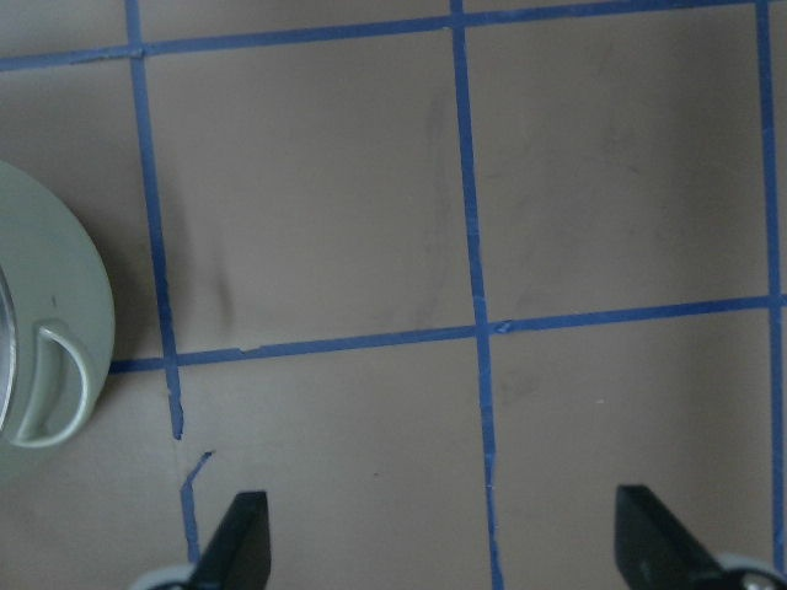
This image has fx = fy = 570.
Please state the horizontal and vertical adjustment that aligns the gripper's axis with the lid.
219 millimeters left, 38 millimeters up

Robot, how far forward along the approach axis is the lid from your fingertips?
roughly 142 millimeters

